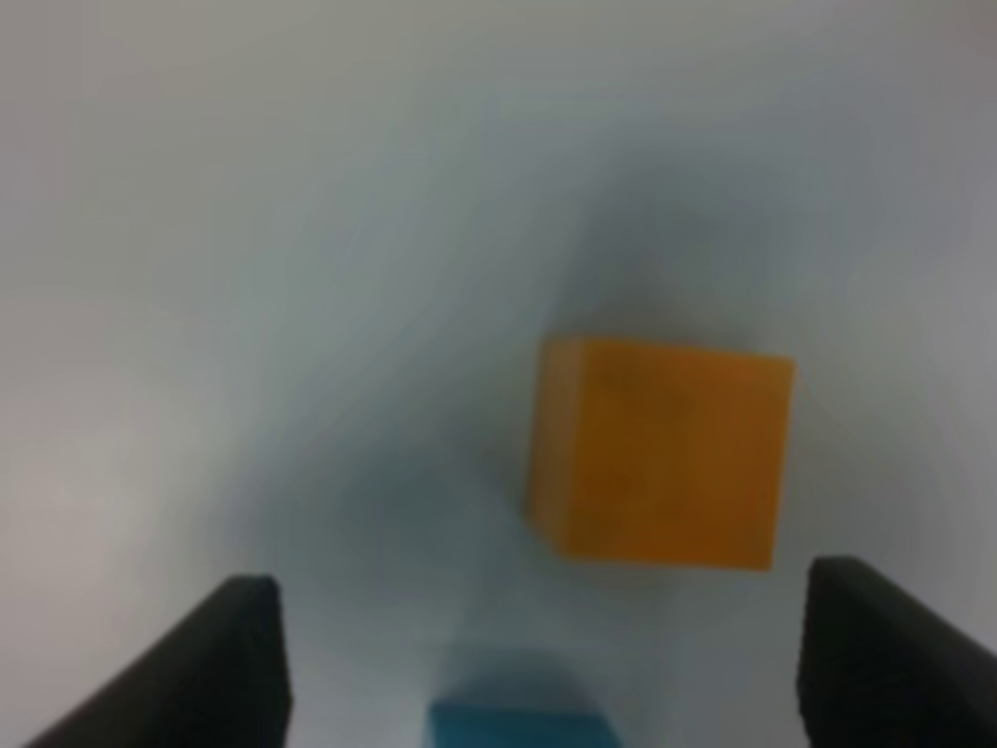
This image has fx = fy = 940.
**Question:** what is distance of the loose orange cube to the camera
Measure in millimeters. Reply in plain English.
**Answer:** 158mm or so.

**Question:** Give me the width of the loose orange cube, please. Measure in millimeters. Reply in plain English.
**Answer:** It's about 50mm across.

